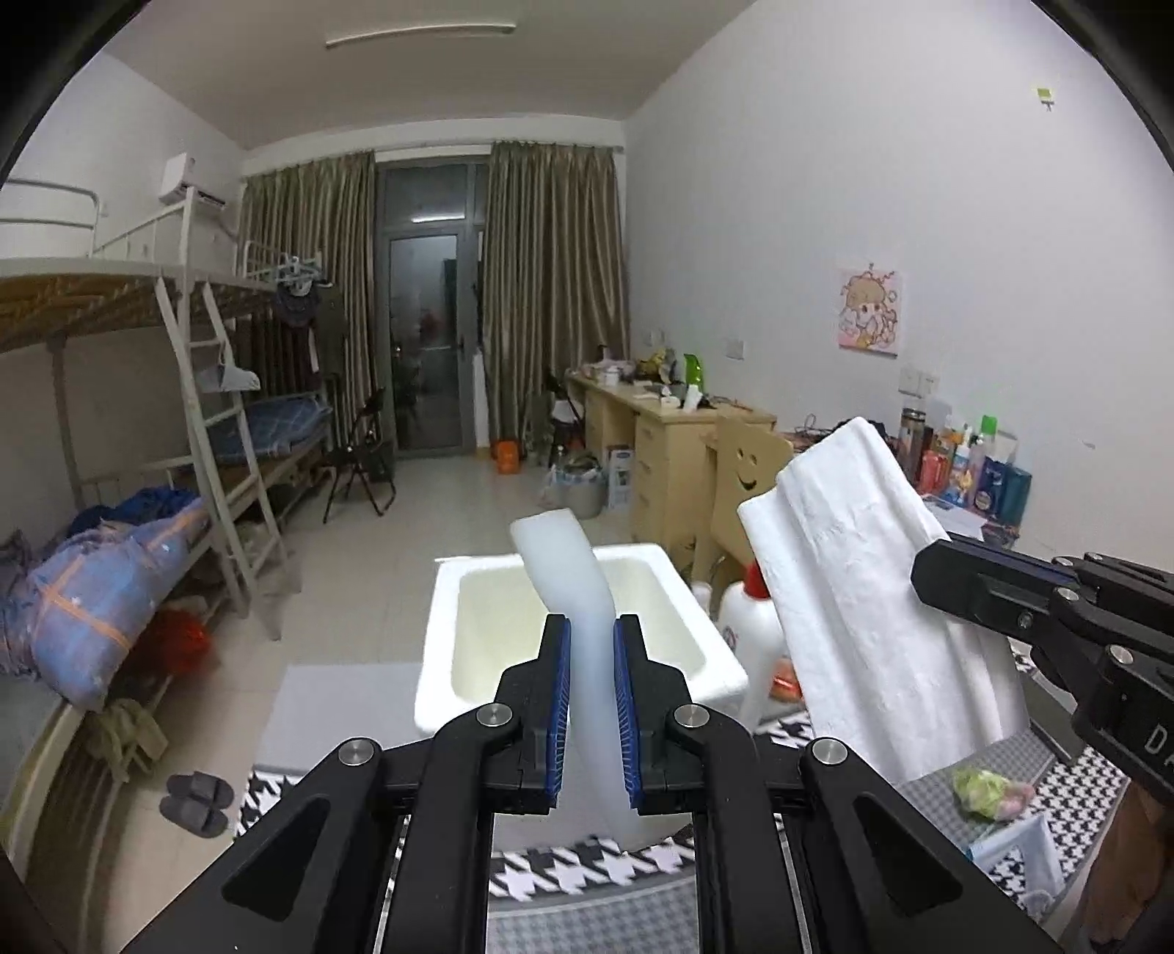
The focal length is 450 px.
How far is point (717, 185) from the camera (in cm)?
197.8
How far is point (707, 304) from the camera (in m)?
2.364
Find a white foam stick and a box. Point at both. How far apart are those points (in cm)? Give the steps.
White foam stick: pixel (564, 571), depth ≈ 13.7 cm
Box: pixel (617, 492), depth ≈ 266.9 cm
Difference across the image ≈ 21.5 cm
Depth difference = 266.9 - 13.7 = 253.2 cm
Straight-line distance = sqrt(difference across the image^2 + depth difference^2) = sqrt(21.5^2 + 253.2^2) = 254.1 cm
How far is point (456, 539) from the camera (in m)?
2.367
